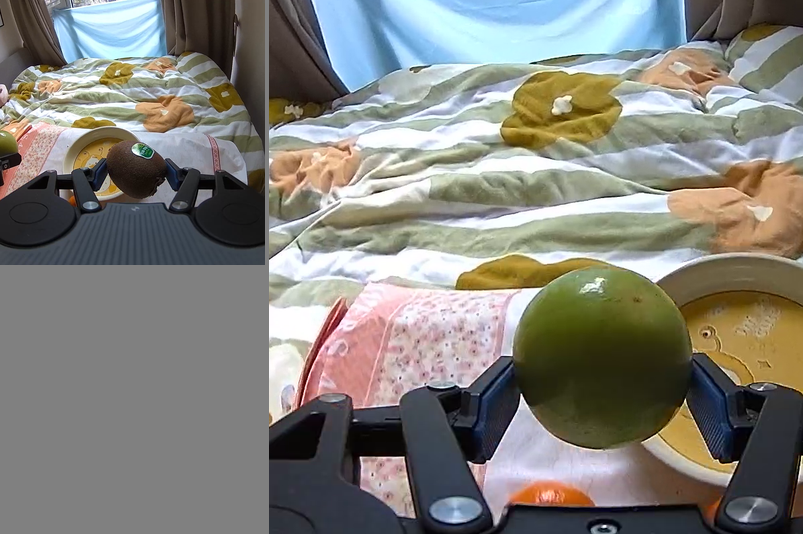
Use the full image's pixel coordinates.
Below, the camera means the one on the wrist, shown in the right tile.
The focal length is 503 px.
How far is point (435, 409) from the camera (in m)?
0.10
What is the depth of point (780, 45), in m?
1.06
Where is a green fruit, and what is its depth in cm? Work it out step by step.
Location: (594, 285)
Edge pixels: (576, 269), (629, 445)
Size in pixels = sqrt((629 - 576)^2 + (445 - 269)^2) = 184 px
Real size: about 5.0 cm
Distance from the camera = focal length * real size / size in pixels = 503 * 5.0 / 184 = 13.7 cm
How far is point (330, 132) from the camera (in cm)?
112.6
